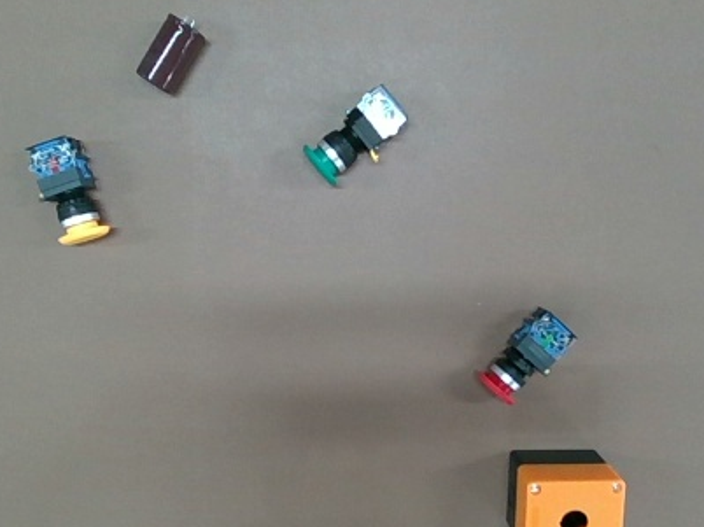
In this picture, how far from the camera is the spot at (375, 365) in centimeters? Digits only.
56.4

I'm wondering how far the spot at (696, 179) is from the spot at (650, 524). Use centimeters. Digits only.
30.0

Please determine how far apart the spot at (375, 365) and the spot at (298, 65) are. Use centimeters. Digits only.
24.7

Checking: how far is the spot at (519, 426) from my camera right now in centimeters? Digits only.
57.0

How much distance separates the camera from the spot at (701, 258) in centimeters? Digits only.
55.2

Along the viewing direction, how far away is the spot at (298, 65) in centimeters? Digits only.
53.4

How far into the scene is the spot at (128, 181), counting from the camera in centimeters? Digits only.
54.7

Need depth of the spot at (650, 524) from the camera. Use centimeters. Digits only.
58.1

